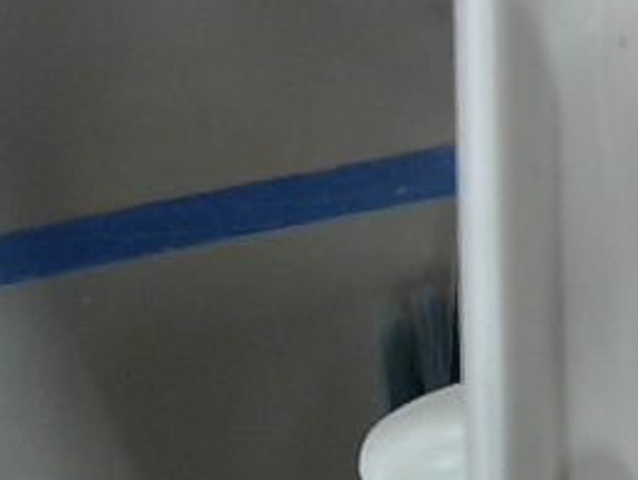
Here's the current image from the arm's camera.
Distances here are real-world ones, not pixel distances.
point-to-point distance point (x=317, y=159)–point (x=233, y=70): 1 inch.
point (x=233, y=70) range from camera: 9 inches.
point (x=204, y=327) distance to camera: 9 inches.
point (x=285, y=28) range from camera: 9 inches.
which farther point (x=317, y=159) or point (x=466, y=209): Point (x=317, y=159).
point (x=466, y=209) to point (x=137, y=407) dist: 4 inches.
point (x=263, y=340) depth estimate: 9 inches.
